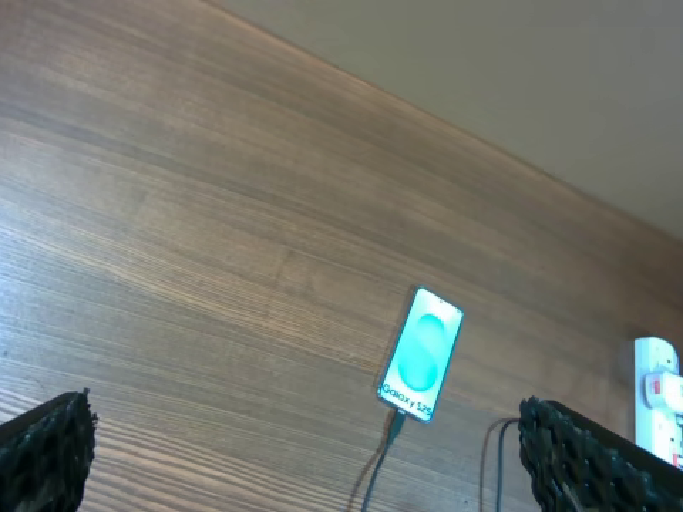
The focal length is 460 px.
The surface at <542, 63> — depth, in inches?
about 22.6 inches
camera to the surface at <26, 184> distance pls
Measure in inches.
about 17.2 inches
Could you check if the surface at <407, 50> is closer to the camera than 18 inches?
no
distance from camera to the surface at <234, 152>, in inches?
about 21.1 inches
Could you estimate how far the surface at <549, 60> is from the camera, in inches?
about 22.4 inches
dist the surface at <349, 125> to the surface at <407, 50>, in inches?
about 4.7 inches
